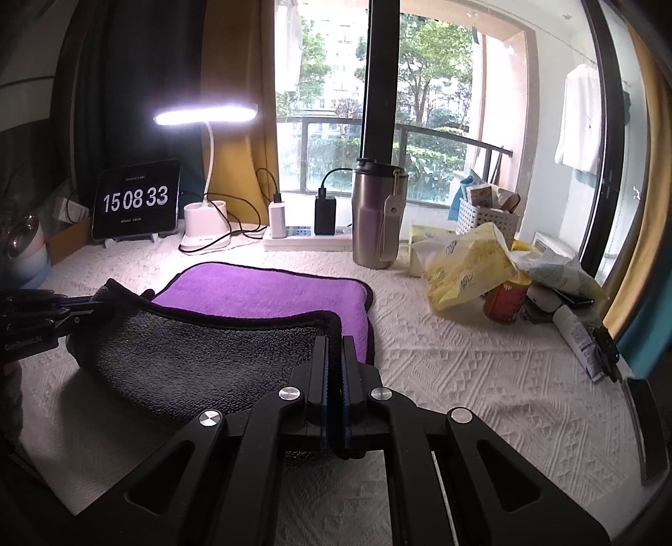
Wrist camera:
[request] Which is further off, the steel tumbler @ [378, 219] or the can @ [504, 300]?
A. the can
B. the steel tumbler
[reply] B
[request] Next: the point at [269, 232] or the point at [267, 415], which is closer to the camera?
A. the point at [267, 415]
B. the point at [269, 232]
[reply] A
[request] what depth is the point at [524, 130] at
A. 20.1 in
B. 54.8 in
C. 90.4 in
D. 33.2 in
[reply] B
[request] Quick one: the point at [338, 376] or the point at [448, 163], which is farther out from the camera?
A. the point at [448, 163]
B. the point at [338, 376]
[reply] A
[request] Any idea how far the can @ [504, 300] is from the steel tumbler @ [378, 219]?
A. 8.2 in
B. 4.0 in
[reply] A
